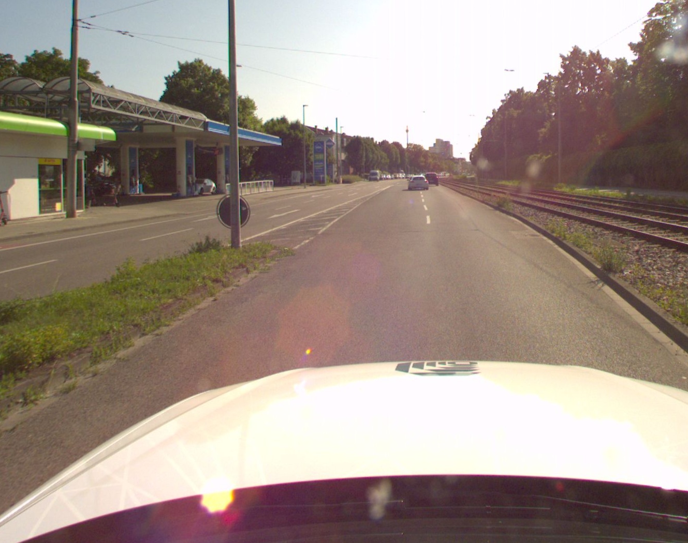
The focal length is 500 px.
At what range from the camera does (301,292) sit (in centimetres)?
689

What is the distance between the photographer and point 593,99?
47.4 metres

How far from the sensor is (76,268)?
10.0 meters

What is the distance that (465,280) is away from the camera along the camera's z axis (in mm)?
7117

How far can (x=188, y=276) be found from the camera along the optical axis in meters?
7.45

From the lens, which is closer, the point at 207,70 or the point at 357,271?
the point at 357,271

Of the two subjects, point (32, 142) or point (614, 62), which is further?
point (614, 62)

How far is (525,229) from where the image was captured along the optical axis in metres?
12.8

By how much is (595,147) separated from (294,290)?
49.4 meters

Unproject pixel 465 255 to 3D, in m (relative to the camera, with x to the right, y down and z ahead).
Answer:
(2.28, -0.28, 9.15)

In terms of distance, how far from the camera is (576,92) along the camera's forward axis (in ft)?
166

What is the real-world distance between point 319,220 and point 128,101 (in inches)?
605

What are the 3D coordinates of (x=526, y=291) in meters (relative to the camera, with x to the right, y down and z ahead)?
(2.39, 0.27, 6.35)

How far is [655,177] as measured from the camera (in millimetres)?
29514

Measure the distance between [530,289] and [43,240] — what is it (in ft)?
49.4

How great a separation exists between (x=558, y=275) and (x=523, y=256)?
5.97 ft

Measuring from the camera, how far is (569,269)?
738 centimetres

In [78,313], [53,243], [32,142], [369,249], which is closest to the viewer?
[78,313]

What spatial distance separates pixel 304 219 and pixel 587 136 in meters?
41.2

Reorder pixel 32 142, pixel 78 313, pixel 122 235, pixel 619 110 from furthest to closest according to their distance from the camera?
pixel 619 110 > pixel 32 142 > pixel 122 235 > pixel 78 313

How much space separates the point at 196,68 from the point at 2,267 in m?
60.4

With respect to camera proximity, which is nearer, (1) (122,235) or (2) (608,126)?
(1) (122,235)

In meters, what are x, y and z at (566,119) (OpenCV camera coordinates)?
(24.10, -15.85, 49.17)
